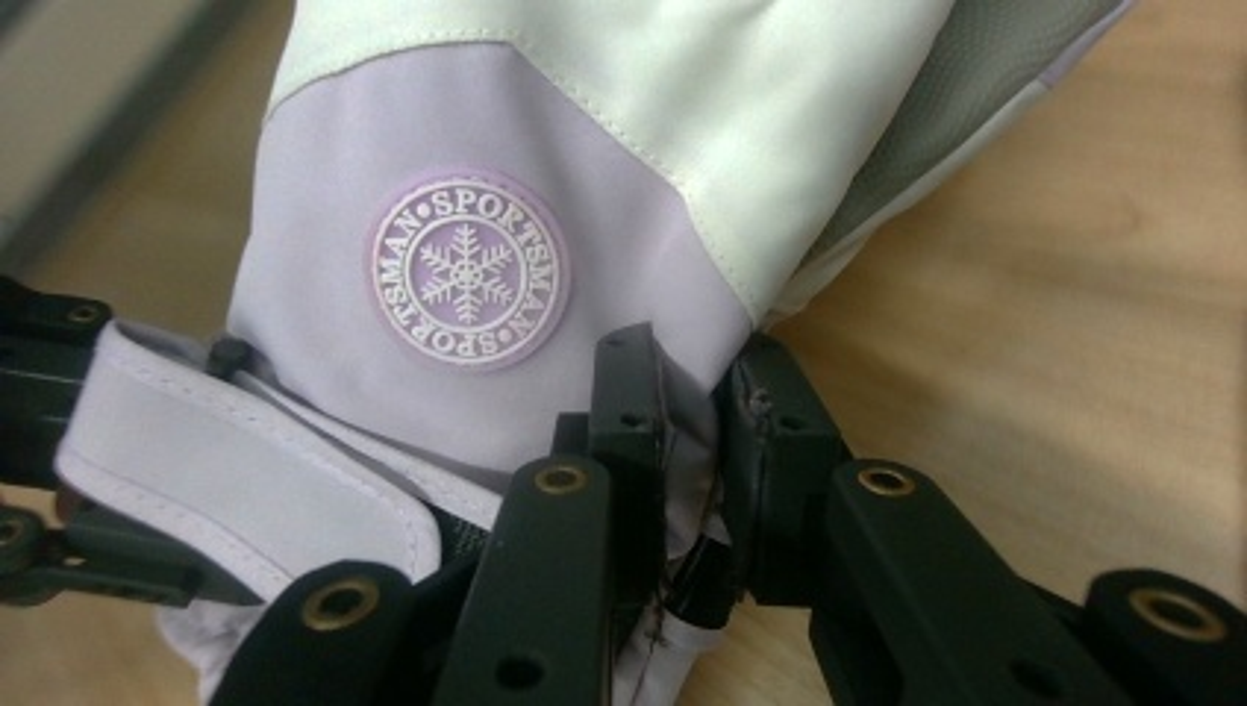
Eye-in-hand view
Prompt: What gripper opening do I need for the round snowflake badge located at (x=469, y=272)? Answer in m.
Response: Probably around 0.03 m.

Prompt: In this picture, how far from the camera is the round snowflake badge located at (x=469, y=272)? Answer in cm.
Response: Roughly 10 cm from the viewpoint.

